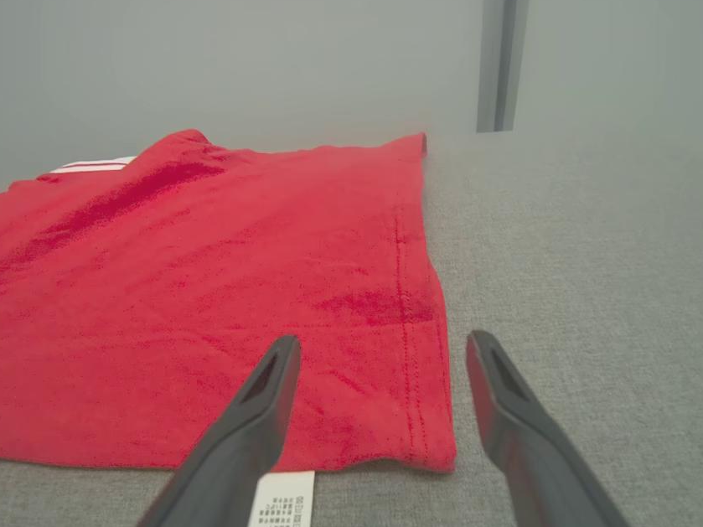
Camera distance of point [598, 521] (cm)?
~5.4cm
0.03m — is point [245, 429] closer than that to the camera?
no
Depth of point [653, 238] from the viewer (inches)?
~9.4in
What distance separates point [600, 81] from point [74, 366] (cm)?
~78.2cm
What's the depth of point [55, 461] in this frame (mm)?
~166mm
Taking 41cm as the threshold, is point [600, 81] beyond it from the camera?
yes
